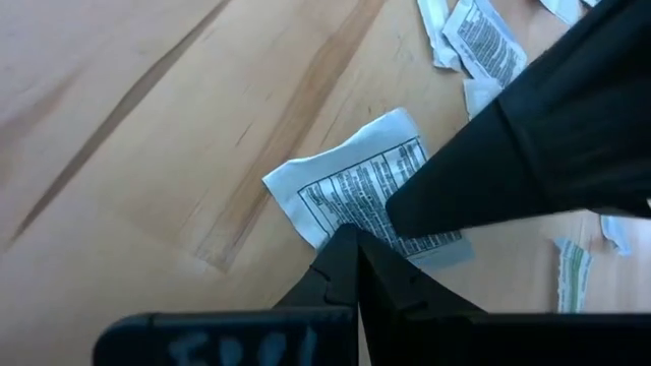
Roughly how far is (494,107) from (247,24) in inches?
2.82

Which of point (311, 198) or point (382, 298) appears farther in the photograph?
point (311, 198)

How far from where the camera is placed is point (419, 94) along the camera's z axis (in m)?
0.128

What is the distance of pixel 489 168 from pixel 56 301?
96mm

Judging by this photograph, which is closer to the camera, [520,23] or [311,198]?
[311,198]

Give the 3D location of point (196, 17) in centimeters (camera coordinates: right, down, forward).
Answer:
(-3.6, -4.6, 8.9)

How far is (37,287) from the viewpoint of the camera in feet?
0.216

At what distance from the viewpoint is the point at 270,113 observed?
96 millimetres

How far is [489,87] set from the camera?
0.495ft

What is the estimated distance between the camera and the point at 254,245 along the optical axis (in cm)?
8.9

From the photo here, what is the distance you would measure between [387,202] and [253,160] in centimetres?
4.4

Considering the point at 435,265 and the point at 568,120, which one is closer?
the point at 568,120

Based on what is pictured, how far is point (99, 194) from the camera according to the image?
0.073 metres

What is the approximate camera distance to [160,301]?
0.250 feet

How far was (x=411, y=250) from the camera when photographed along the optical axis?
0.115 metres

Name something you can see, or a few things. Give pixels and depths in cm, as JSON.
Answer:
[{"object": "flat white printed paper packet", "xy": [350, 188], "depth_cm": 10.5}]

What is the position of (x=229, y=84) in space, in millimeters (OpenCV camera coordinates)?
(-28, -28, 91)

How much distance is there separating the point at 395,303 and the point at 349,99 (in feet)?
0.232
